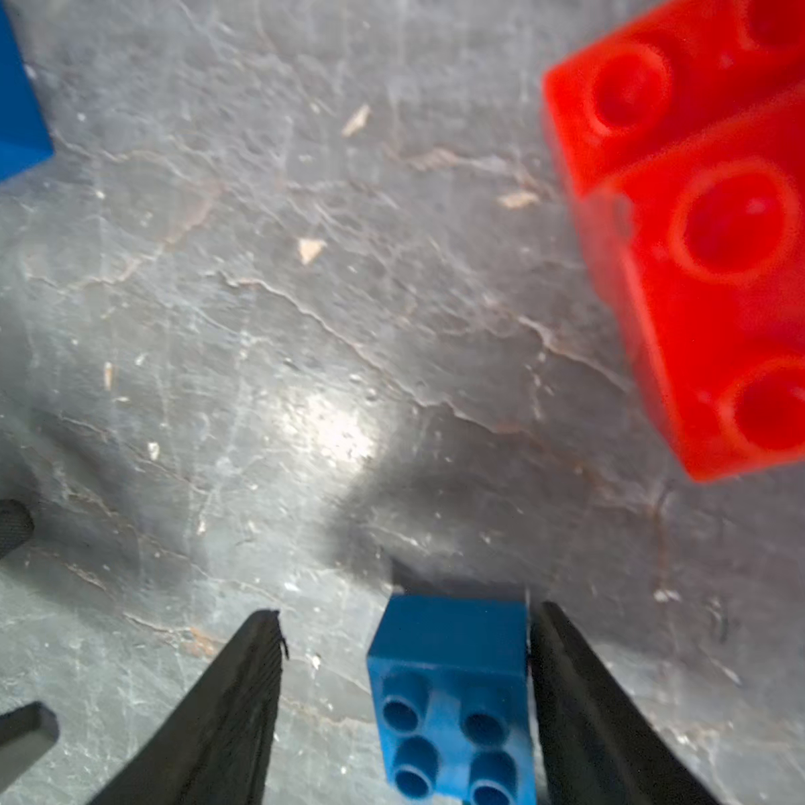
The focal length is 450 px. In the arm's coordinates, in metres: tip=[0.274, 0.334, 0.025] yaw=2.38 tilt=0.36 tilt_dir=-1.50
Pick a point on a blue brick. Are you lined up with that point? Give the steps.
Blue brick: pixel (449, 647)
Where the gripper would land: (404, 648)
Gap right in the picture: about 0.010 m
Gap up in the picture: about 0.003 m
Picture right, in the arm's axes = (cos(yaw), sin(yaw)) = (cos(2.38), sin(2.38)) = (-0.724, 0.690)
Picture up, in the arm's axes = (-sin(yaw), cos(yaw)) = (-0.690, -0.724)
Move = gap right * picture right + gap up * picture up = 0.010 * (-0.724, 0.690) + 0.003 * (-0.690, -0.724) = (-0.009, 0.005) m
Goal = tip + move = (0.274, 0.334) + (-0.009, 0.005) = (0.265, 0.339) m
Distance to move = sqrt((-0.009)^2 + 0.005^2) = 0.010 m
Lined up (within 0.02 m)? 0.010 < 0.02, so yes
